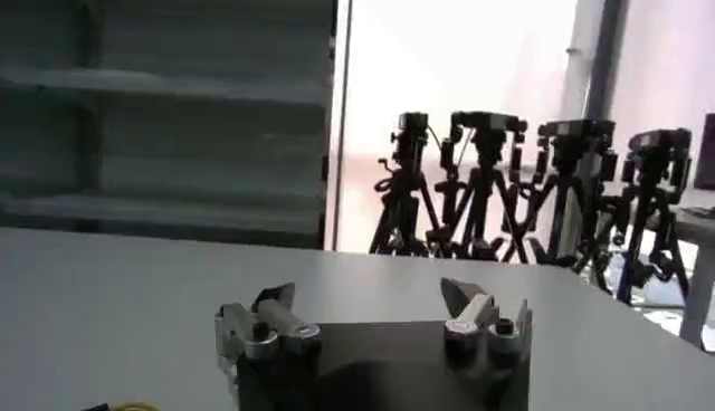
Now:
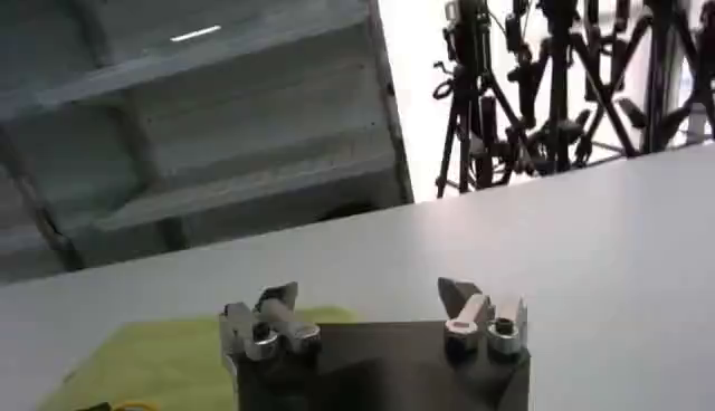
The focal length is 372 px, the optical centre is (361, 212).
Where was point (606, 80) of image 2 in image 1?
[520, 219]
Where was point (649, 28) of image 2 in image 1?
[555, 185]
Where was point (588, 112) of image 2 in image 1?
[502, 239]
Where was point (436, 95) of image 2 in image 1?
[377, 187]
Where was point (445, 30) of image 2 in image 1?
[392, 134]
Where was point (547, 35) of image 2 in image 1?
[477, 165]
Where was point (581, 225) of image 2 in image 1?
[408, 289]
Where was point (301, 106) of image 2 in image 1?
[257, 161]
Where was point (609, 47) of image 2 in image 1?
[527, 192]
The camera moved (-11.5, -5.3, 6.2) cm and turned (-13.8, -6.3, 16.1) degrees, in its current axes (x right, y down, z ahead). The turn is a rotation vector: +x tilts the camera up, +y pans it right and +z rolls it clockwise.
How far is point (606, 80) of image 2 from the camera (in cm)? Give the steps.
Same point in image 1: (520, 219)
Lens distortion: small
Without the rotation = (520, 219) rotated by (13.8, 6.3, -16.1) degrees = (560, 71)
Parallax in x = 560 - 606 = -46 px
Pixels from centre = 560 - 361 = 199 px
Depth = (focal length * move right - pixels from centre * move ahead) / parallax = (372 * (-11.5) - 199 * 6.2) / (-46) = (-4278 - 1233.8) / (-46) = -5511.8 / (-46) = 119.8 cm
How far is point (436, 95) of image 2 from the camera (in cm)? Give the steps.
Same point in image 1: (377, 187)
Lens distortion: small
Without the rotation = (377, 187) rotated by (13.8, 6.3, -16.1) degrees = (399, 84)
Parallax in x = 399 - 436 = -37 px
Pixels from centre = 399 - 361 = 38 px
Depth = (focal length * move right - pixels from centre * move ahead) / parallax = (372 * (-11.5) - 38 * 6.2) / (-37) = (-4278 - 235.6) / (-37) = -4513.6 / (-37) = 122.0 cm
